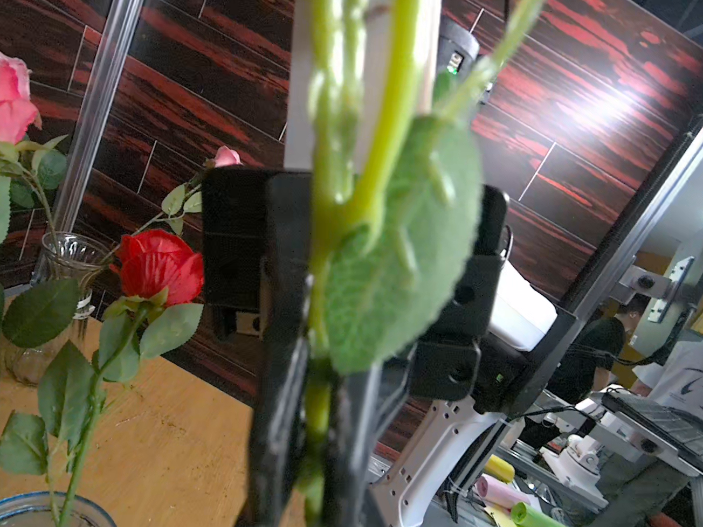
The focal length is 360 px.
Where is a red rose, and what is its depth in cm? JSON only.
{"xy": [158, 259], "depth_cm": 27.8}
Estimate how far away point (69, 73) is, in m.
0.640
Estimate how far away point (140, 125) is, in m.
0.732
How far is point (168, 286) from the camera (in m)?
0.277
